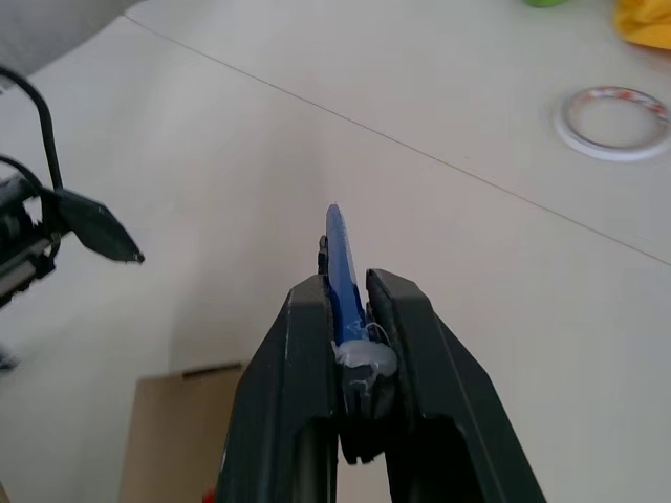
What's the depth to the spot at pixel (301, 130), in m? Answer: 0.396 meters
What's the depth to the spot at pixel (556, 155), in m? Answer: 0.327 meters
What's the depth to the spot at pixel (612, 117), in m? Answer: 0.334 meters
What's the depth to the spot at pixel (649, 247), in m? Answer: 0.271 meters
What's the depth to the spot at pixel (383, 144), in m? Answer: 0.368 meters
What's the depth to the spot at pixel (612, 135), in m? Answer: 0.326 meters
